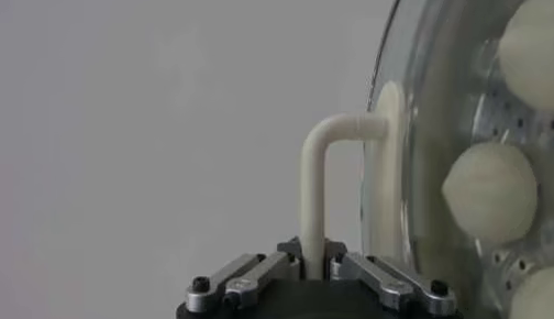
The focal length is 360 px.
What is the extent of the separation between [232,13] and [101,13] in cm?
19.8

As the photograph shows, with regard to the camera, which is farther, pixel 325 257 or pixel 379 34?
pixel 379 34

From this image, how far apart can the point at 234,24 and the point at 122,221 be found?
339 mm

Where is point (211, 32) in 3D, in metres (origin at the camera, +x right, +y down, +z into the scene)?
(-0.100, -0.194, 0.557)

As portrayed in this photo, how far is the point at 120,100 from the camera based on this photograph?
0.553 m

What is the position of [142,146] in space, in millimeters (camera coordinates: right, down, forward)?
(-200, -19, 549)

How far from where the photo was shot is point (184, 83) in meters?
0.555

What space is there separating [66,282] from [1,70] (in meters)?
0.325

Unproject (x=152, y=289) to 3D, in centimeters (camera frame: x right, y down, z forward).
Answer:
(-18.1, 18.9, 53.5)

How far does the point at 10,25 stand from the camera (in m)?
0.556

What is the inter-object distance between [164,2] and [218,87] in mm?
155

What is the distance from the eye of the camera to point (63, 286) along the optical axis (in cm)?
53.4

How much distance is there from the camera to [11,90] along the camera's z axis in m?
0.551

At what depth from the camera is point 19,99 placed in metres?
0.550

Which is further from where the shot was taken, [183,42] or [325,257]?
[183,42]

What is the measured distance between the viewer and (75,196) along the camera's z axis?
54.3cm

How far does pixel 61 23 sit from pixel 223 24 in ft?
0.800

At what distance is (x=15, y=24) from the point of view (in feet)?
1.824

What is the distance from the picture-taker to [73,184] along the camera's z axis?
545 mm

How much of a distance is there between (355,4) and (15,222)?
602mm

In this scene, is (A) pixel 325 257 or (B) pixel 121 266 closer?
(A) pixel 325 257
